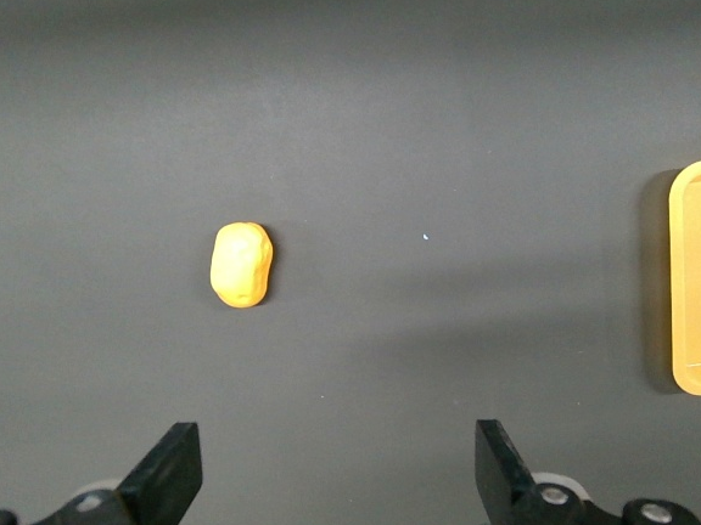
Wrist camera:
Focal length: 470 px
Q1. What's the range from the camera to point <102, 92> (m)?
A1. About 0.512 m.

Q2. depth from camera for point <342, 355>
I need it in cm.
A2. The depth is 54.9 cm.

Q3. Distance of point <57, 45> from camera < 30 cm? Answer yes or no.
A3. No.

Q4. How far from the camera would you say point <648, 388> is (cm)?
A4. About 53.8 cm from the camera.

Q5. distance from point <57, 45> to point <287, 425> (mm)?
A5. 486 mm

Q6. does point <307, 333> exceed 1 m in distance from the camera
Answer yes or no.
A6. No.

